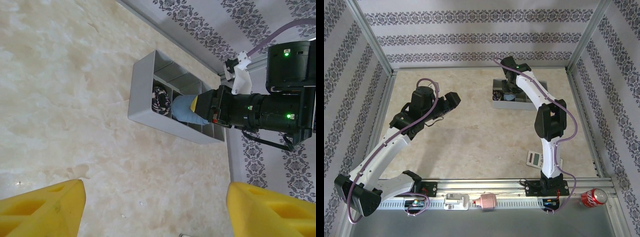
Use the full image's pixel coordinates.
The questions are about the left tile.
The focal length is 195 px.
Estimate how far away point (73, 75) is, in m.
0.371
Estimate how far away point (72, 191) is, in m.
0.081
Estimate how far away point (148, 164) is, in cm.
45.8
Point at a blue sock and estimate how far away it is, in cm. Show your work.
Pixel: (184, 109)
Endpoints: (189, 94), (189, 122)
Apparent size = 122 - 94 = 28 px
True size ≈ 6.1 cm
Depth = focal length × true size / apparent size = 195 × 6.1 / 28 = 42.5 cm
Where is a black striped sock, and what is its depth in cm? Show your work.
Pixel: (160, 100)
Endpoints: (161, 85), (161, 114)
Apparent size = 114 - 85 = 29 px
True size ≈ 6.3 cm
Depth = focal length × true size / apparent size = 195 × 6.3 / 29 = 42.4 cm
